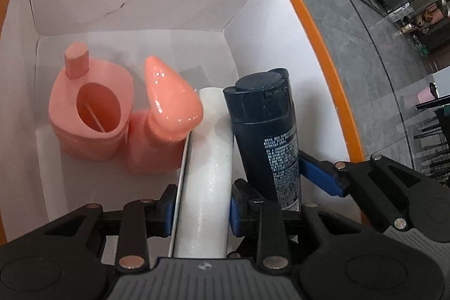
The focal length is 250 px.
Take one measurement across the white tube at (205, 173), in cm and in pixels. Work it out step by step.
Actual span ≈ 2.4 cm
Edges: (185, 171), (231, 176)
Span in pixels = sqrt((231 - 185)^2 + (176 - 171)^2) = 46 px
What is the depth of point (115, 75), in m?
0.137
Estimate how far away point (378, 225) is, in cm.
10.4
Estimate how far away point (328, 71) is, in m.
0.165
